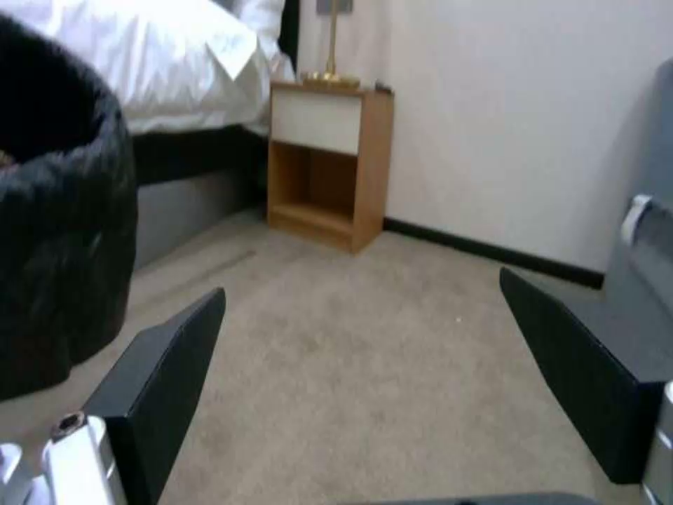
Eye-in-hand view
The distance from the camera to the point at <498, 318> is 99 cm.
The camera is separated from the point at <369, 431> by 61 cm.
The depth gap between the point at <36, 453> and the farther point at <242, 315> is 37 cm.
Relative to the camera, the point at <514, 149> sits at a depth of 126 cm.
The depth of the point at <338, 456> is 56 cm.
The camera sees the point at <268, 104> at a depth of 127 cm.
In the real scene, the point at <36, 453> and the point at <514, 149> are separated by 142 cm, point to point.
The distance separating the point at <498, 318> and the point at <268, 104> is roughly 94 cm.
